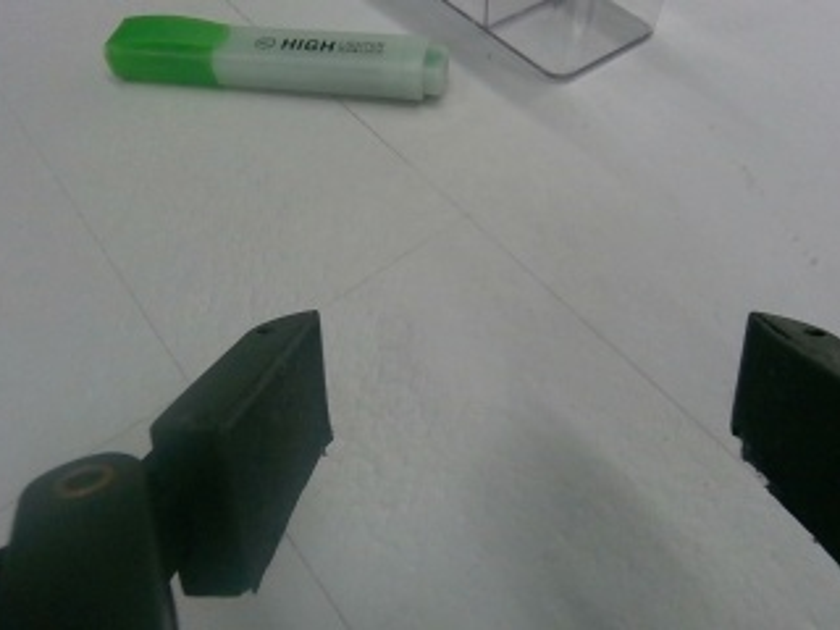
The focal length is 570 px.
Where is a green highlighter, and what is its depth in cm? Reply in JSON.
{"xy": [166, 48], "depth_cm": 20.0}
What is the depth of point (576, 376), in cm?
15.4
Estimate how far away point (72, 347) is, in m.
0.15
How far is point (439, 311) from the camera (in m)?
0.16
